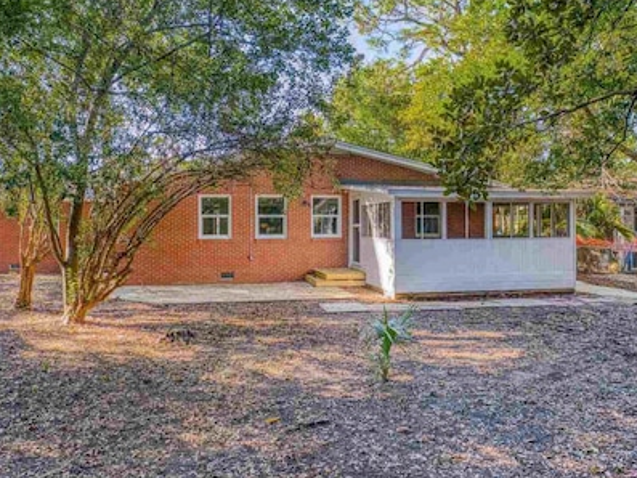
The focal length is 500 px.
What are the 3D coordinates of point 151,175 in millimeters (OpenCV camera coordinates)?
(-2297, -874, 6716)

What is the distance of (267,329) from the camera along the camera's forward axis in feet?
26.3

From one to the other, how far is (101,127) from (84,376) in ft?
9.76

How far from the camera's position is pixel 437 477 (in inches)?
136

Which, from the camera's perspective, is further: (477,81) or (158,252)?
(158,252)

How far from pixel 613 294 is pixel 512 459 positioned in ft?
31.5

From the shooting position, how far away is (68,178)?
16.7 ft

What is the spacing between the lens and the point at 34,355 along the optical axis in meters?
6.17

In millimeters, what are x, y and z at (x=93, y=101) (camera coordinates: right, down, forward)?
(-2707, -1652, 5822)

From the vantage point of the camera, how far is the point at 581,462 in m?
3.73

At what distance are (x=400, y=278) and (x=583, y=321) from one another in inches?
142

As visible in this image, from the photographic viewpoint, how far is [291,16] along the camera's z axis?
639cm

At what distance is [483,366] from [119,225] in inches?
210

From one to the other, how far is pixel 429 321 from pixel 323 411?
4.67 m

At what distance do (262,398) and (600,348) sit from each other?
195 inches

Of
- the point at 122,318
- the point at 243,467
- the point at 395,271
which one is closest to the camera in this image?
the point at 243,467

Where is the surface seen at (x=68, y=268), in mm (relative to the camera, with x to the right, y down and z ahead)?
(-3813, 446, 7427)

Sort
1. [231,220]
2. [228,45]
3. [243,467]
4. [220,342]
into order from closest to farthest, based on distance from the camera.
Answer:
1. [243,467]
2. [228,45]
3. [220,342]
4. [231,220]

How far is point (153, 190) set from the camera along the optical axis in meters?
6.72

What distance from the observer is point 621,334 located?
803cm

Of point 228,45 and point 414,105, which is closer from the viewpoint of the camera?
point 228,45

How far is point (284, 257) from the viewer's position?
1364cm

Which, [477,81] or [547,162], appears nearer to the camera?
[477,81]
